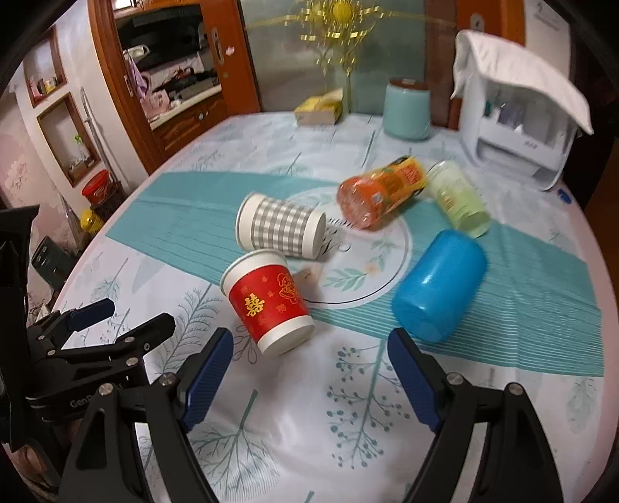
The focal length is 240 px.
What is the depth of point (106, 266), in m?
0.323
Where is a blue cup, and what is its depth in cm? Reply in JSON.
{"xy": [430, 303], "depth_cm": 17.3}
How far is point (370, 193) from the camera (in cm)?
25.3
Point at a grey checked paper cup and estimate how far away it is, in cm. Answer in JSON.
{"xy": [267, 222], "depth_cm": 23.8}
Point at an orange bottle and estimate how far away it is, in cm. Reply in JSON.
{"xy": [366, 198], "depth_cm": 25.2}
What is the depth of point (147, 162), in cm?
101.0
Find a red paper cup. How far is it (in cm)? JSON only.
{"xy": [259, 287], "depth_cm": 19.0}
